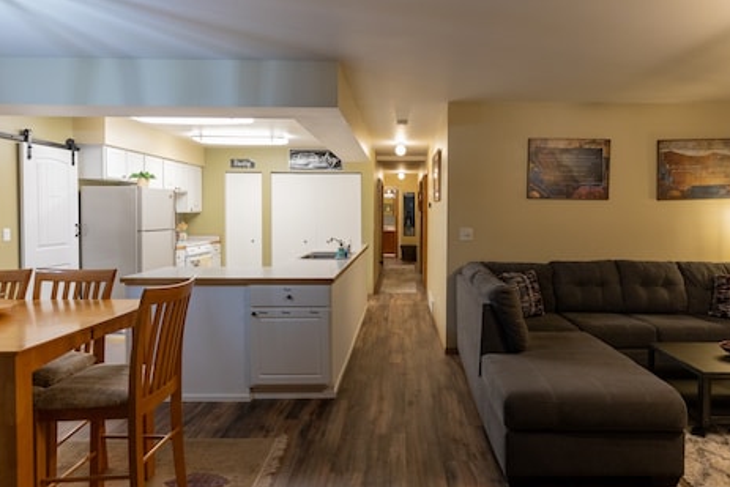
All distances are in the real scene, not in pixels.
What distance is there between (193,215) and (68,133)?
2671 millimetres

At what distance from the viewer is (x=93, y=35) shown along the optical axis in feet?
9.96

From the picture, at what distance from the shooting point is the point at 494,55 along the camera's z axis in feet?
10.5

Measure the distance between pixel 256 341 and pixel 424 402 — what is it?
124 cm

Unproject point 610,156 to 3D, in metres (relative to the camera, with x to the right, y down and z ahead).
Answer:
(2.32, -0.82, 4.51)

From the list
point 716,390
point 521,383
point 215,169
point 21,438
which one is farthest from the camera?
point 215,169

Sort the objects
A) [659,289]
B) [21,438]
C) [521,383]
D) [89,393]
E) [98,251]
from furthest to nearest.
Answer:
[98,251] > [659,289] > [521,383] > [89,393] > [21,438]

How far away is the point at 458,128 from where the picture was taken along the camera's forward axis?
4.60 metres

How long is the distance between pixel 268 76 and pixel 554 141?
2.67 m

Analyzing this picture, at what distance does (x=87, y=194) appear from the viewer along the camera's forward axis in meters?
5.56

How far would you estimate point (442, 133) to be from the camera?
16.9 feet

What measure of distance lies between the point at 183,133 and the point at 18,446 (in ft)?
17.7

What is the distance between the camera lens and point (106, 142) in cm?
549

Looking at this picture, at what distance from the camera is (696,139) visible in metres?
4.42

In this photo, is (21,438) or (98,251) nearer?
(21,438)

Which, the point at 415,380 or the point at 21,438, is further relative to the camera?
the point at 415,380

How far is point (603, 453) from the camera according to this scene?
2.27m

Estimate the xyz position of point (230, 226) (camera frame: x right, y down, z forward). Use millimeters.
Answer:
(-2053, -274, 7906)

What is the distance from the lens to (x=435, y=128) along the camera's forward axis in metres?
5.78

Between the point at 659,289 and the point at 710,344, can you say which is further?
the point at 659,289

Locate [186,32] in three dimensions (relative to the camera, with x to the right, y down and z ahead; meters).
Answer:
(-1.02, -1.22, 2.94)

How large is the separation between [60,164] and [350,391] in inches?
152

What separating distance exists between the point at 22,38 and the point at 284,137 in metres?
3.77
